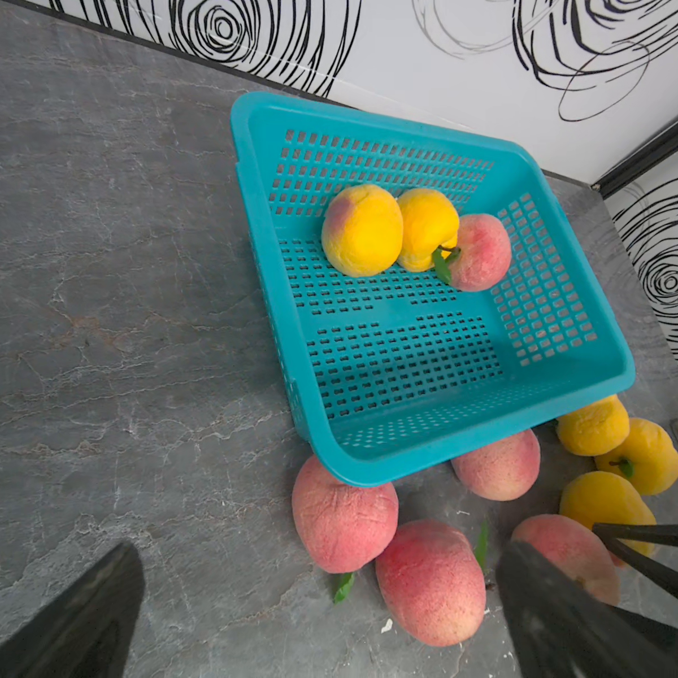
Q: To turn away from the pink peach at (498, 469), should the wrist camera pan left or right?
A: left
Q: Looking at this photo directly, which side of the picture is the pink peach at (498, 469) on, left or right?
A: right
